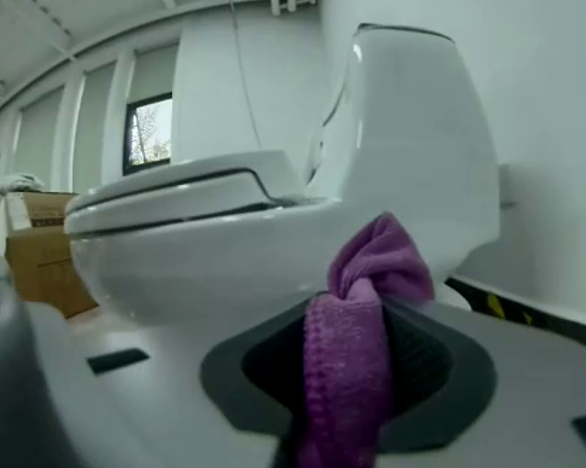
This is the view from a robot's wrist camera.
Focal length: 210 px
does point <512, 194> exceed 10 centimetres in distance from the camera yes
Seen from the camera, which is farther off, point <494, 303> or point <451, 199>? point <494, 303>
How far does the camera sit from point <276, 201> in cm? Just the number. 23.8
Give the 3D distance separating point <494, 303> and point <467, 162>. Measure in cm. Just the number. 43.6
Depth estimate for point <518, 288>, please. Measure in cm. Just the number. 30.3
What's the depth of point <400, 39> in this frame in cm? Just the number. 17.1
